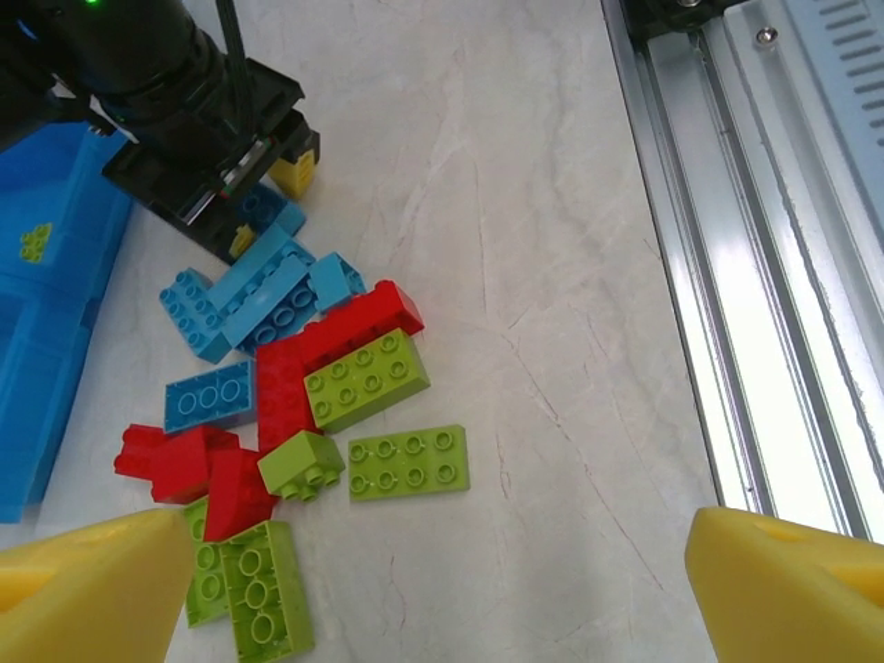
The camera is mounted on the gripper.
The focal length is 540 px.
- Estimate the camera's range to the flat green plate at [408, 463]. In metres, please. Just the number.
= 0.276
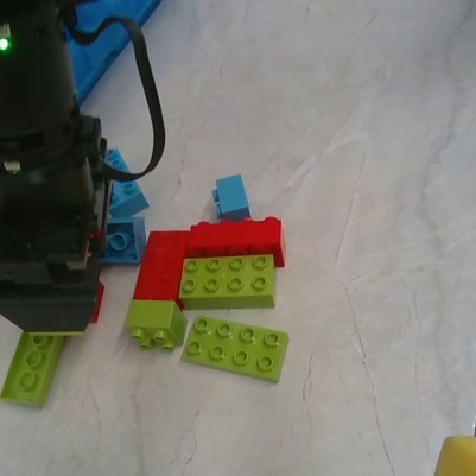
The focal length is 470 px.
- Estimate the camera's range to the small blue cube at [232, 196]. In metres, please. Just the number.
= 0.333
